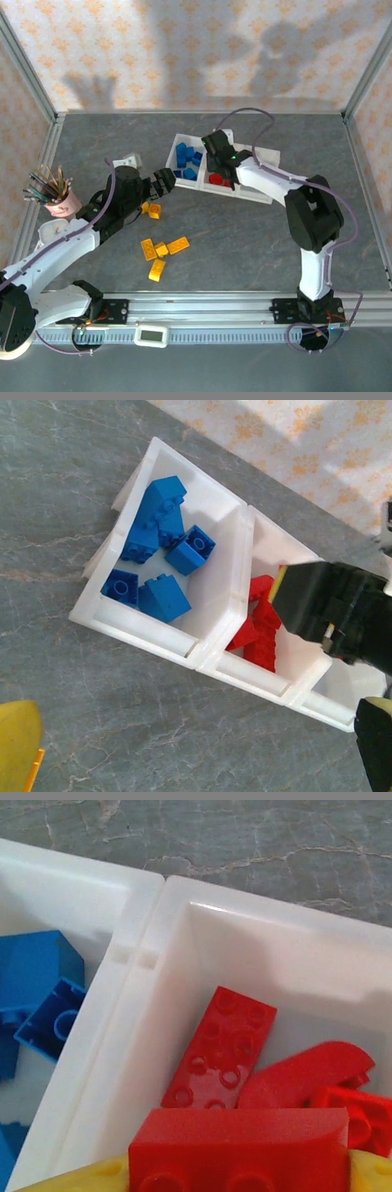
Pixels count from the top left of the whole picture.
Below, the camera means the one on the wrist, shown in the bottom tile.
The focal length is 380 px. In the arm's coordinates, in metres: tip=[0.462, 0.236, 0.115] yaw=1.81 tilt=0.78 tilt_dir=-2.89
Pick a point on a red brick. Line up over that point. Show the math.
Red brick: pixel (239, 1172)
Spot straight below the gripper: (249, 1170)
Error right in the image: about -0.002 m
Error up in the image: about 0.000 m
Image right, in the arm's axes = (cos(yaw), sin(yaw)) = (cos(1.81), sin(1.81)) = (-0.237, 0.972)
Image up, in the arm's axes = (-sin(yaw), cos(yaw)) = (-0.972, -0.237)
Move = error right * image right + error up * image up = -0.002 * (-0.237, 0.972) + 0.000 * (-0.972, -0.237) = (0.000, -0.002) m
New position = tip + move = (0.462, 0.236) + (0.000, -0.002) = (0.462, 0.234) m
Distance to move = sqrt(0.000^2 + (-0.002)^2) = 0.002 m
Lined up before the move (within 0.02 m)? 0.002 < 0.02, so yes
